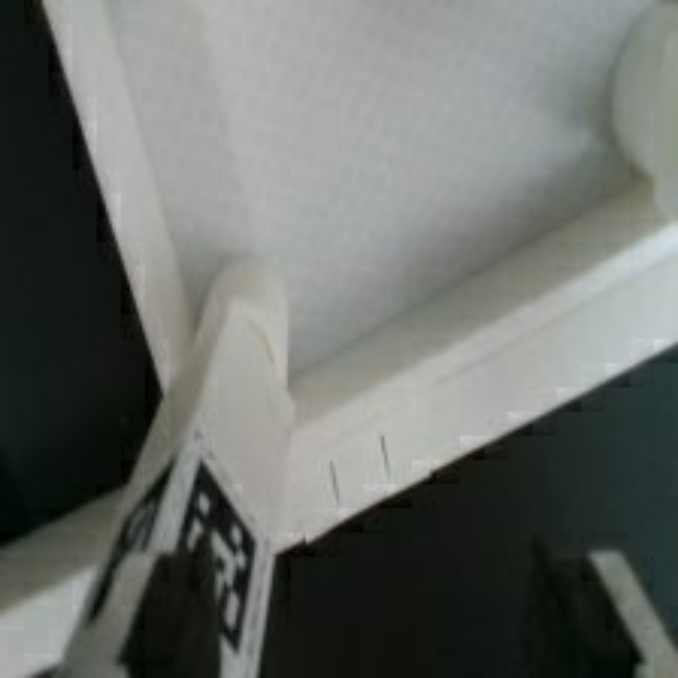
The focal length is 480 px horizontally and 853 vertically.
**Question:** Guess how far the tabletop at (364,183) is from the lens.
**Answer:** 18.3 centimetres

**Question:** does point (649,231) sit further than 40 centimetres away from the lens
**Answer:** no

**Question:** Quick one: depth of point (431,134)?
**Answer:** 18.0 centimetres

**Question:** how far between the tabletop at (364,183) and point (591,382)
**Answer:** 9.5 centimetres

**Question:** Does the gap between the lens and point (464,80) exceed 30 centimetres?
**Answer:** no

